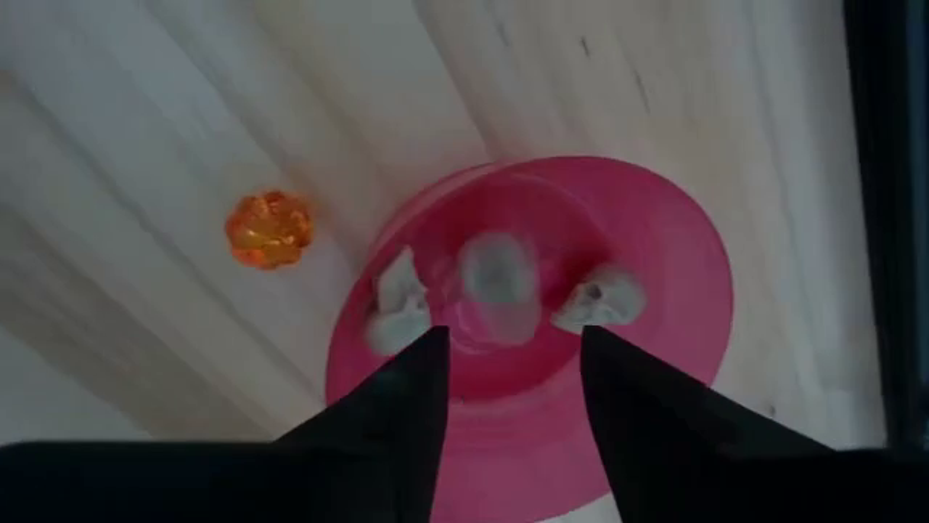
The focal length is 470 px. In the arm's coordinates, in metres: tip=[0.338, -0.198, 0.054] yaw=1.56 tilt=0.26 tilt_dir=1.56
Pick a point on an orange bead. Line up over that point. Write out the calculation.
Orange bead: at (269, 223)
Going straight down, the gripper lands at: (464, 268)
Offset right in the image ≈ -0.056 m
Offset up in the image ≈ 0.020 m
Image right, in the arm's axes = (cos(yaw), sin(yaw)) = (cos(1.56), sin(1.56)) = (0.011, 1.000)
Image up, in the arm's axes = (-sin(yaw), cos(yaw)) = (-1.000, 0.011)
Move = offset right × image right + offset up × image up = -0.056 × (0.011, 1.000) + 0.020 × (-1.000, 0.011) = (-0.021, -0.056) m
Target = tip + move = (0.338, -0.198) + (-0.021, -0.056) = (0.317, -0.254) m
Distance to move = √((-0.021)² + (-0.056)²) = 0.060 m
Lined up before the move (within 0.02 m)? 0.060 ≥ 0.02, so no
